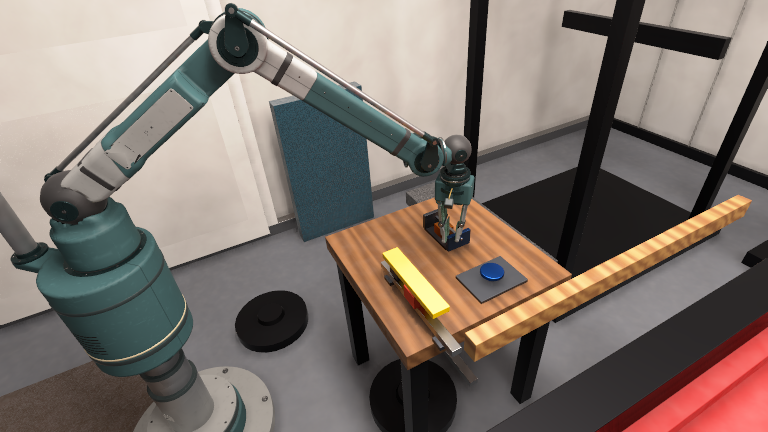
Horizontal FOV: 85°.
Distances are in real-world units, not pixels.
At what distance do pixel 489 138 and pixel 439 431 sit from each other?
2317mm

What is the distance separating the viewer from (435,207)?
5.442ft

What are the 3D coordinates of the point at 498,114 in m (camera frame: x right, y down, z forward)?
(0.880, -0.780, 3.236)

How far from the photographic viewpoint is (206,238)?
2494 millimetres

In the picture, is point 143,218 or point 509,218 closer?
point 143,218

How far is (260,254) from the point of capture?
2.603m

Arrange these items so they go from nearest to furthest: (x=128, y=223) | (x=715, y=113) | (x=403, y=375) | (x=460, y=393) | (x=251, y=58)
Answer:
(x=251, y=58) < (x=128, y=223) < (x=403, y=375) < (x=460, y=393) < (x=715, y=113)

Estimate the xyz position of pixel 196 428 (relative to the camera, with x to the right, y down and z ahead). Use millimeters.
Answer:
(-692, 785, 1554)

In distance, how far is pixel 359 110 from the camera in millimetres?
1046

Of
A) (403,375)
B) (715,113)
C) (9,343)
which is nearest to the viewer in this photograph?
(403,375)

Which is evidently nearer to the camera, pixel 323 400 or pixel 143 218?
pixel 323 400

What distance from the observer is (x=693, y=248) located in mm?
2400

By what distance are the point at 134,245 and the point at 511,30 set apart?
2.707 m

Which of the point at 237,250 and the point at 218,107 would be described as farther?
the point at 237,250

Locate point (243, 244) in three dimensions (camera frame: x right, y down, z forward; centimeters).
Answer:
(-89.5, 18.2, 268.0)

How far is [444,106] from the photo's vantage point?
295.6 centimetres

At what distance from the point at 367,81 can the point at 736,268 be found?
2.300 m

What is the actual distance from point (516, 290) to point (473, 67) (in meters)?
1.247

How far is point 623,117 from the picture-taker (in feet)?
11.815

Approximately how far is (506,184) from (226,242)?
1.960 meters

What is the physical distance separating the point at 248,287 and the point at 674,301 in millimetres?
2231

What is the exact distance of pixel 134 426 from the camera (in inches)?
67.99

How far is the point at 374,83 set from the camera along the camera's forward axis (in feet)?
8.575
